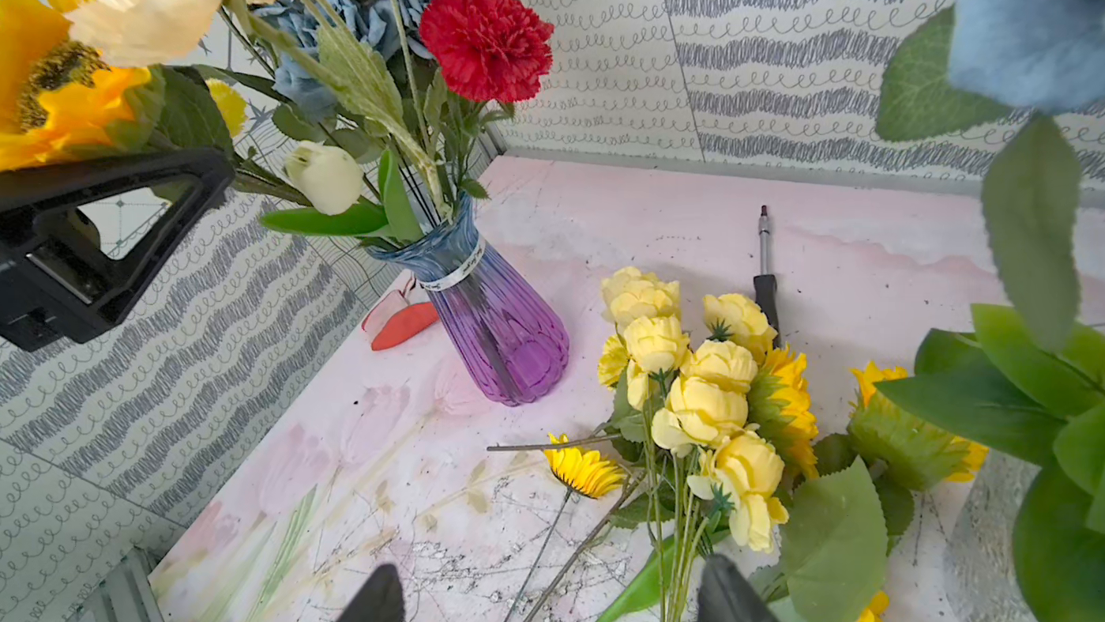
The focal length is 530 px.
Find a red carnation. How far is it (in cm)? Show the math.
Location: (485, 34)
Opposite edges: (424, 13), (543, 75)
Apparent size = √((543 − 424)² + (75 − 13)²) = 134 px
Physical size ≈ 7.0 cm
Distance = focal length × physical size / apparent size = 530 × 7.0 / 134 = 27.7 cm
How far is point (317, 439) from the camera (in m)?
0.638
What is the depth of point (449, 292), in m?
0.443
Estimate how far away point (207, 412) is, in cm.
68.5
